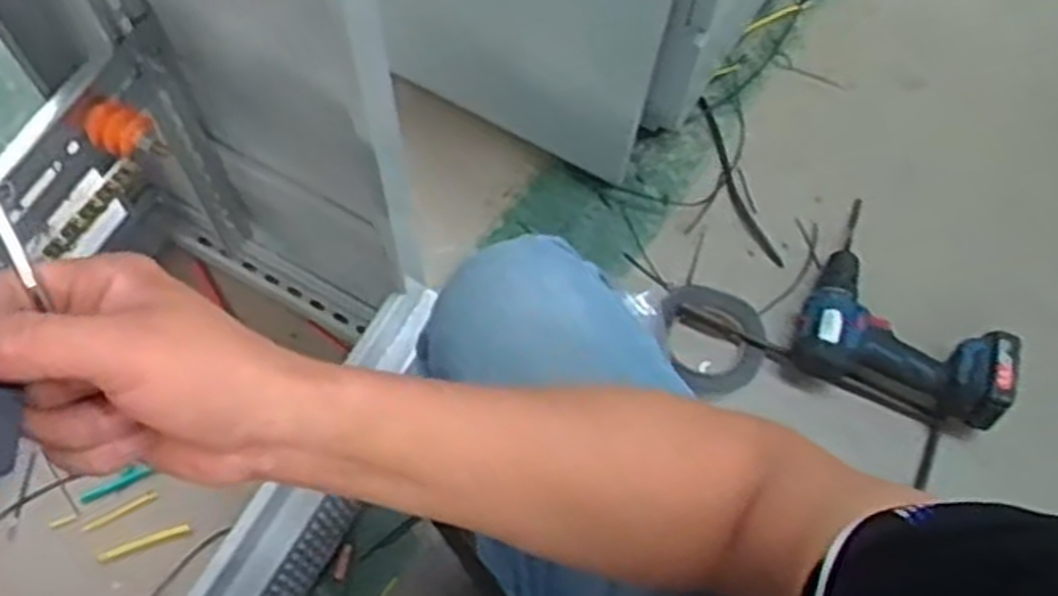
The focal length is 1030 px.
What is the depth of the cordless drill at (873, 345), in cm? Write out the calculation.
Endpoints: (807, 296), (1006, 412)
Actual size ≈ 25.5 cm
Size in pixels = √((1006 - 807)² + (412 - 296)²) = 230 px
Depth = focal length · actual size / size in pixels = 1030 · 25.5 / 230 = 114.2 cm
